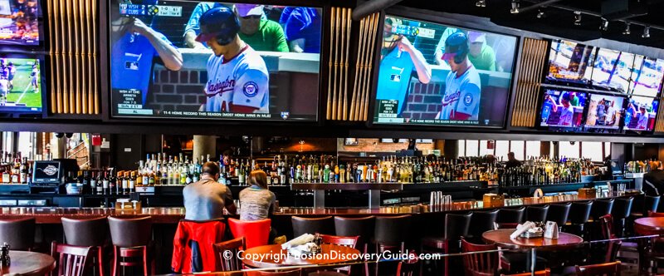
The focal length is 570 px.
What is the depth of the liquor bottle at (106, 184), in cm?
774.6
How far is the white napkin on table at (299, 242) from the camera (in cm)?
459.8
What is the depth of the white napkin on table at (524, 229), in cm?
552.9
